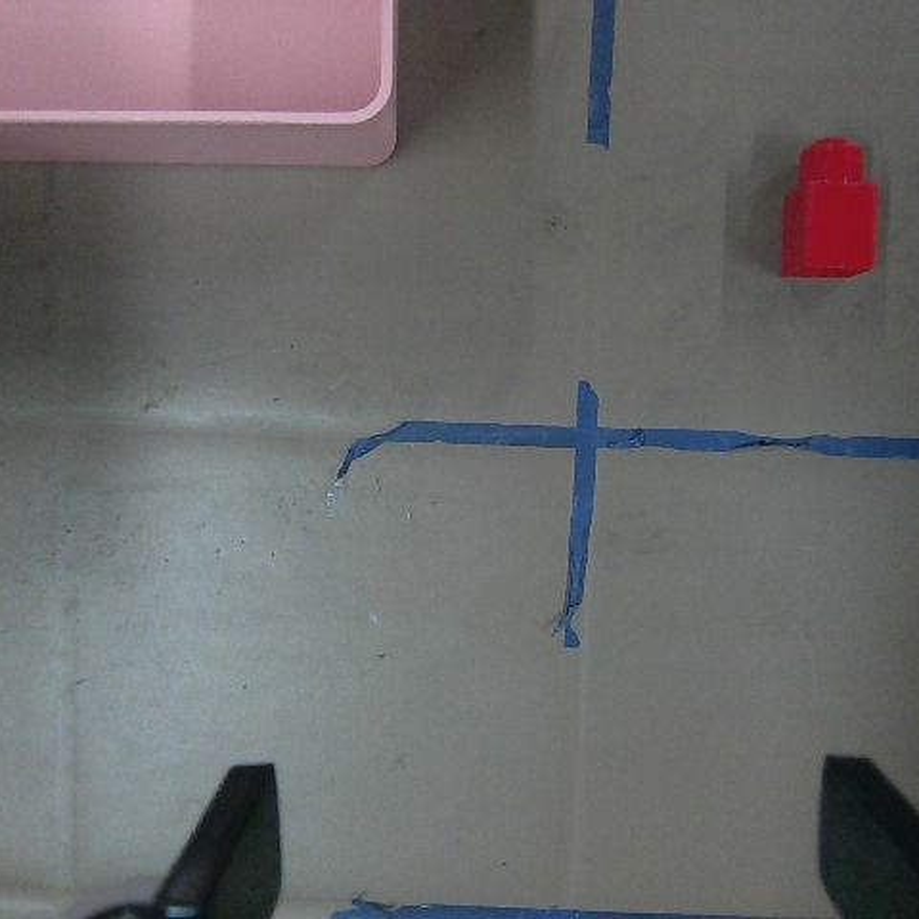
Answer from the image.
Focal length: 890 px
Measured left/right from the fingertips, the red block at x=829, y=240 sits 138 millimeters right.
To be level with the red block at x=829, y=240, the gripper must still advance 232 millimeters.
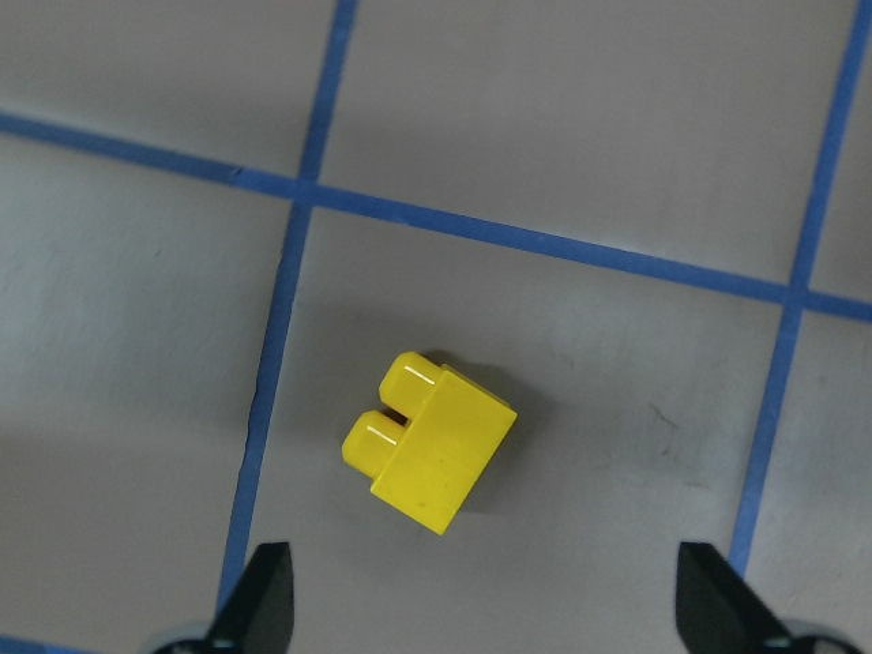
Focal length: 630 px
Measured left/right from the fingertips, the yellow block at x=423, y=463 sits 20 millimeters left.
To be level with the yellow block at x=423, y=463, the gripper must still advance 109 millimeters.
